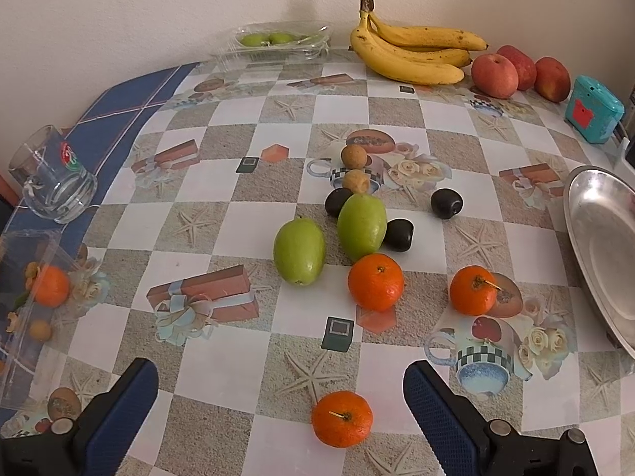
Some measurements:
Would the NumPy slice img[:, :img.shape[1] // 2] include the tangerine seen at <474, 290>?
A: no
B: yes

A

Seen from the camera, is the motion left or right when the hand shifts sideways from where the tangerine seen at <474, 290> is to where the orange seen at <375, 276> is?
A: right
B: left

B

